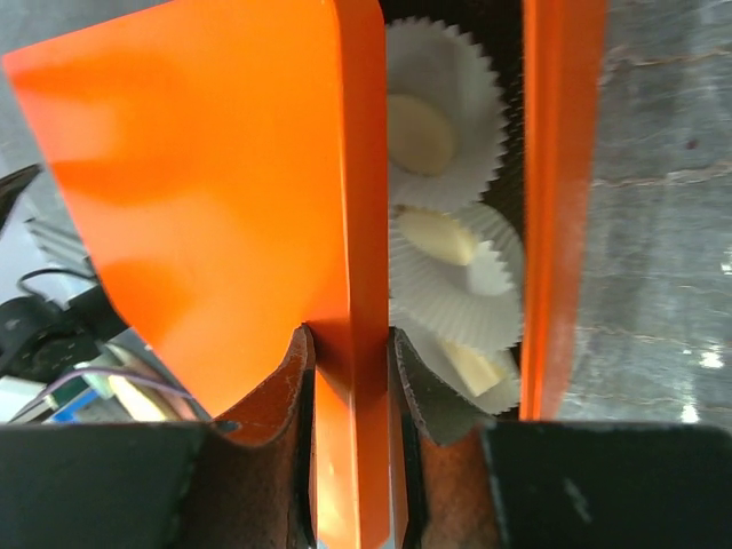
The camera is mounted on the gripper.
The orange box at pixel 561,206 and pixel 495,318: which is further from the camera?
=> Pixel 495,318
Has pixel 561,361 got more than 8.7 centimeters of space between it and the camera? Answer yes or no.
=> Yes
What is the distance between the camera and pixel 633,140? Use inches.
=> 6.0 inches
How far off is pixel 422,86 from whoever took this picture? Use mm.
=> 168 millimeters
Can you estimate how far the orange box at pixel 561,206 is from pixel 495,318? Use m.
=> 0.071 meters
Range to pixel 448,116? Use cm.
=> 16.9 centimeters
